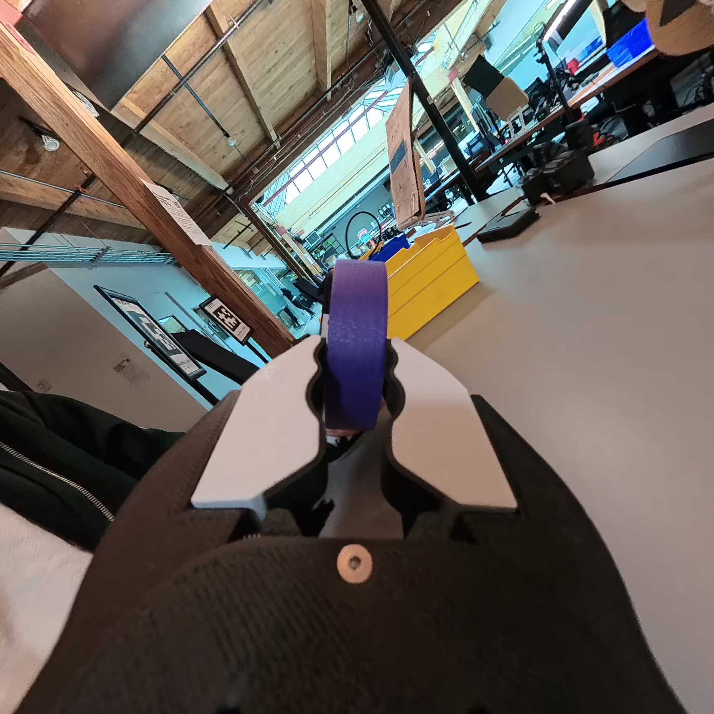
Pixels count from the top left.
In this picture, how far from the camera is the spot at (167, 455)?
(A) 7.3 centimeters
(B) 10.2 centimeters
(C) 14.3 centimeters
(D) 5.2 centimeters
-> A
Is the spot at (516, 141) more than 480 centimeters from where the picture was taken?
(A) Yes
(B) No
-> B
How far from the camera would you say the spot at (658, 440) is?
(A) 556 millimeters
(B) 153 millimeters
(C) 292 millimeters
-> B
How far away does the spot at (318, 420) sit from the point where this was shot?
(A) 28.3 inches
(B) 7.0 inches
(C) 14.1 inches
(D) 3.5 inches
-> D
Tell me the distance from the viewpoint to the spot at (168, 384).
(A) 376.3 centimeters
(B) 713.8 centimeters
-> A
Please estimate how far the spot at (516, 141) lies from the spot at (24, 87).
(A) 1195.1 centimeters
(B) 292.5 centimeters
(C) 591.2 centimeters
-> B
